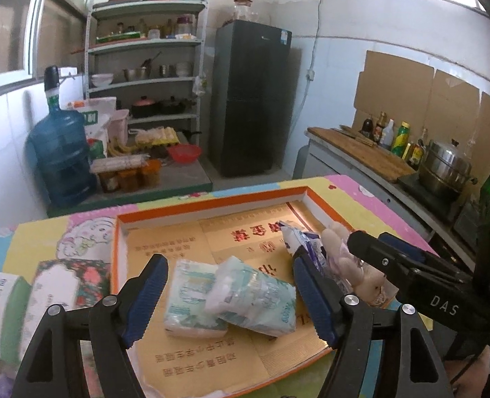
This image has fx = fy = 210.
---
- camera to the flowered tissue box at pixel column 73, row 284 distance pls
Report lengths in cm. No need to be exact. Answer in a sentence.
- I'd estimate 12 cm.
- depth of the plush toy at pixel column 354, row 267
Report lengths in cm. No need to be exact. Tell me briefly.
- Roughly 19 cm from the viewpoint.
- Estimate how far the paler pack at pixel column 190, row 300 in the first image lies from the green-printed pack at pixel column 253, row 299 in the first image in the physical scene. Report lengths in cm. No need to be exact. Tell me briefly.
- Around 5 cm, point to point.
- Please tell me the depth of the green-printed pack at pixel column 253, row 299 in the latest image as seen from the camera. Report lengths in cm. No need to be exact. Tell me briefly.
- Approximately 16 cm.
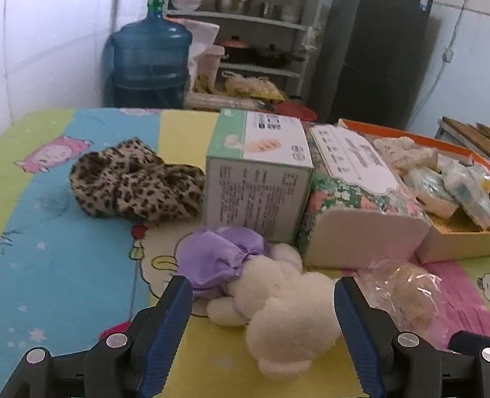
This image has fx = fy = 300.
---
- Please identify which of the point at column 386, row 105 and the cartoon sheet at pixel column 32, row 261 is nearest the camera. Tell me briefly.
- The cartoon sheet at pixel column 32, row 261, it seems.
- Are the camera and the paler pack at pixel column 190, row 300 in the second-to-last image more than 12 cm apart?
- yep
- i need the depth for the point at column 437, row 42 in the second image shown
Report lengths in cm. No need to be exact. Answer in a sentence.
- It's about 163 cm away.
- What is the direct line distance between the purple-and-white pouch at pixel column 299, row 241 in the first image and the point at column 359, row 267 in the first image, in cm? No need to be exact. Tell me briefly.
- approx 7 cm
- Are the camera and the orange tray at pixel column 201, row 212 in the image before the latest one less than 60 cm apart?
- yep
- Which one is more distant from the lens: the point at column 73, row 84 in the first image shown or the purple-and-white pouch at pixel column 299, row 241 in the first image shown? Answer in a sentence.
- The point at column 73, row 84 in the first image shown is further.
